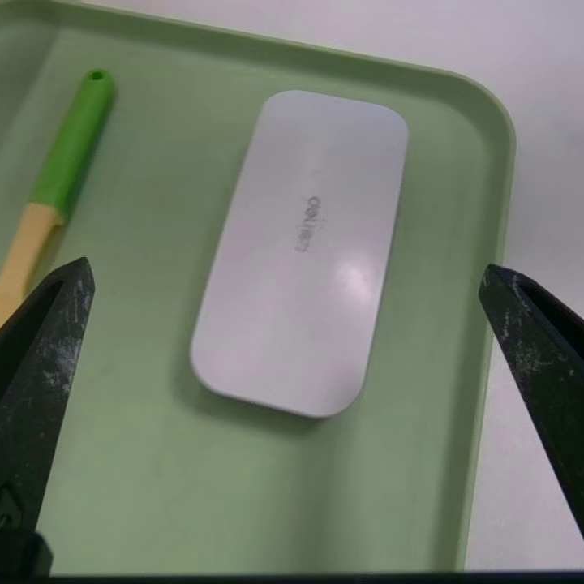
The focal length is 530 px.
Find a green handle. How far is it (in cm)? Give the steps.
Pixel: (89, 108)
Edge pixels: (57, 134), (93, 148)
Span in the image = sqrt((93 - 57)^2 + (148 - 134)^2) = 39 px
Real span ≈ 1.6 cm
Depth = focal length * real span / span in the image = 530 * 1.6 / 39 = 21.7 cm
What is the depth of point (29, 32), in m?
0.264
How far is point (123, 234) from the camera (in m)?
0.224
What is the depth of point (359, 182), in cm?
19.5
